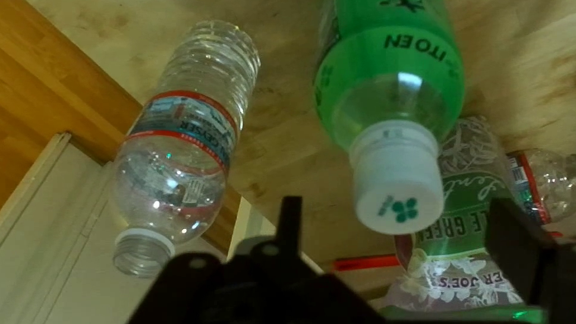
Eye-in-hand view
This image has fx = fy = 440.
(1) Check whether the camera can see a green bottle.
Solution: yes
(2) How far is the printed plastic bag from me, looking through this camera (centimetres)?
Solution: Depth: 27.4 cm.
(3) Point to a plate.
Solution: This image doesn't seem to have a plate in it.
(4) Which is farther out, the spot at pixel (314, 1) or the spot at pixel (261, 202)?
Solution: Looks like the spot at pixel (261, 202).
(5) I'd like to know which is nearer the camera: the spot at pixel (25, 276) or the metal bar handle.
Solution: This image doesn't seem to have a metal bar handle in it.
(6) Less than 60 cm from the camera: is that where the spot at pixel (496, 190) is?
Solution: yes
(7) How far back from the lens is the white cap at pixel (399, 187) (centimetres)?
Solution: Maybe 13.4 cm.
